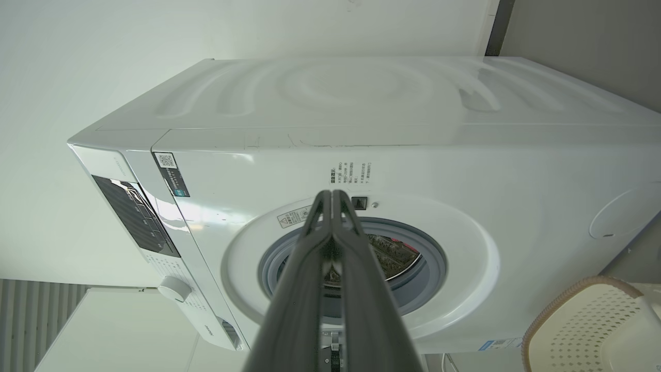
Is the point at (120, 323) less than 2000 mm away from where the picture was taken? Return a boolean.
true

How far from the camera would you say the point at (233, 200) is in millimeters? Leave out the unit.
329

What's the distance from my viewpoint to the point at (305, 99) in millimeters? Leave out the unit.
411

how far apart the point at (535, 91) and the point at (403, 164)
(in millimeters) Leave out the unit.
341

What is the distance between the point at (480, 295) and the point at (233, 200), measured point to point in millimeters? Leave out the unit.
481

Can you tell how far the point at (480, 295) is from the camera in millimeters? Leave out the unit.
481

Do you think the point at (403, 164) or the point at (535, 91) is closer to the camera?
point at (403, 164)

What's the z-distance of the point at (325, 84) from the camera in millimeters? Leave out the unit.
481

